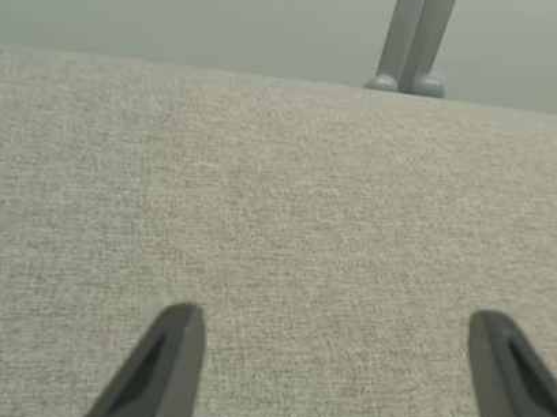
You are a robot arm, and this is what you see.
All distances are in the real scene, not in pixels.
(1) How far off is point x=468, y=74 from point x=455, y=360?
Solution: ~474 millimetres
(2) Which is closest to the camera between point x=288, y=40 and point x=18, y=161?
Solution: point x=18, y=161
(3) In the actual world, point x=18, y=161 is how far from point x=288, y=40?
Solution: ~384 millimetres
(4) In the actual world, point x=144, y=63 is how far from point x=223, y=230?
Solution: ~121 millimetres
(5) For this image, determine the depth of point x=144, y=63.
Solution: ~314 millimetres
